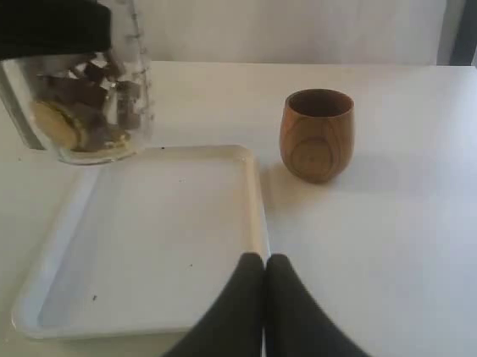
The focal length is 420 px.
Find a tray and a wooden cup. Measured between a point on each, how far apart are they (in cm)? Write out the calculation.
Tray: at (159, 238), depth ~ 38.1 cm
Wooden cup: at (318, 136), depth ~ 41.3 cm
Gap across the image ~ 17.8 cm
Depth gap = 41.3 - 38.1 = 3.2 cm
Distance = sqrt(gap across the image**2 + depth gap**2) = sqrt(17.8**2 + 3.2**2) = 18.1 cm
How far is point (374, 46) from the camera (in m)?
0.74
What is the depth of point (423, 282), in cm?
33.8
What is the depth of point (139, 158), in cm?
49.2
